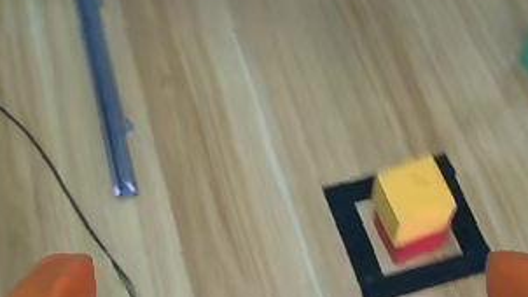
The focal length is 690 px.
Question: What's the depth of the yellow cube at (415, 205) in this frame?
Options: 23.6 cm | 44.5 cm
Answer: 44.5 cm

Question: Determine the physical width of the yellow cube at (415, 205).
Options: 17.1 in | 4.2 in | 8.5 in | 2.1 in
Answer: 2.1 in

